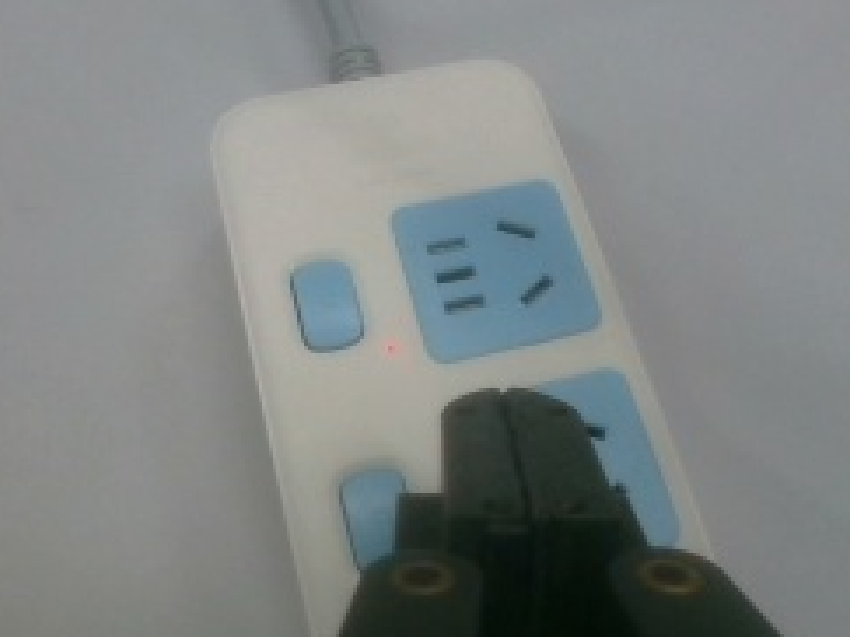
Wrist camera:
> Determine the physical width of the blue switch near (x=330, y=323).
1 centimetre.
> Depth reading at the power strip near (x=425, y=281)?
15 centimetres.
